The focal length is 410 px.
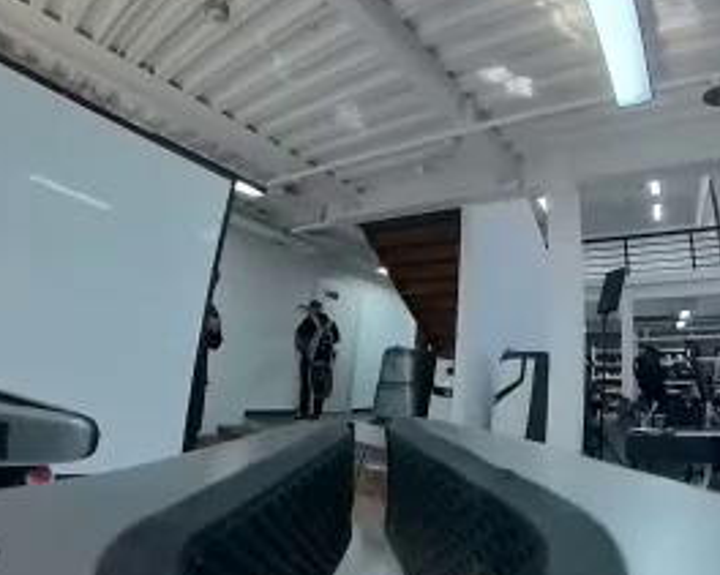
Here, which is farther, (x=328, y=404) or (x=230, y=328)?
(x=328, y=404)

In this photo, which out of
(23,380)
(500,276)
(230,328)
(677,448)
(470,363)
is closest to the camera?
(23,380)

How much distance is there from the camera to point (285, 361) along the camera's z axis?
547.7 centimetres

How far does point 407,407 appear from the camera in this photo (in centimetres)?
464.0

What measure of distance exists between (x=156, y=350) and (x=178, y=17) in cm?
200.9

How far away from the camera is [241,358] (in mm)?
5033

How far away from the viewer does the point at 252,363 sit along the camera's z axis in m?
5.14

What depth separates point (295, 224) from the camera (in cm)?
477.1

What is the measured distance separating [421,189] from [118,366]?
326.2cm

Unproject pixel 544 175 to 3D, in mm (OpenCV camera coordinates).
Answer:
(1511, -885, 3084)

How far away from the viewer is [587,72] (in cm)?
204.2

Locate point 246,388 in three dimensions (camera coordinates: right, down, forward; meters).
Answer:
(-1.396, 1.268, 5.063)

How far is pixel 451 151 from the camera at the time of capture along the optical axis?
10.595ft

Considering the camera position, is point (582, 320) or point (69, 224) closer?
point (69, 224)

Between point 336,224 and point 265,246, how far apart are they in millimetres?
1252

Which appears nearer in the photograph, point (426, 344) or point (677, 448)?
point (677, 448)

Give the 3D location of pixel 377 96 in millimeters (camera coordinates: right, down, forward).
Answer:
(116, -1303, 2609)

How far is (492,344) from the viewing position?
3.84m

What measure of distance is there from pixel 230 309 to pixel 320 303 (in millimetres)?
1289

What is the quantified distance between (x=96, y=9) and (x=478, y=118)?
2.59 m

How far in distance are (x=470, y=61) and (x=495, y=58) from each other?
148mm

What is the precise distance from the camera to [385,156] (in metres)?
3.48

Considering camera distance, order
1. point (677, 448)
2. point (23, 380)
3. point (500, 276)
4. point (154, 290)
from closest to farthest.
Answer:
point (23, 380) → point (154, 290) → point (677, 448) → point (500, 276)
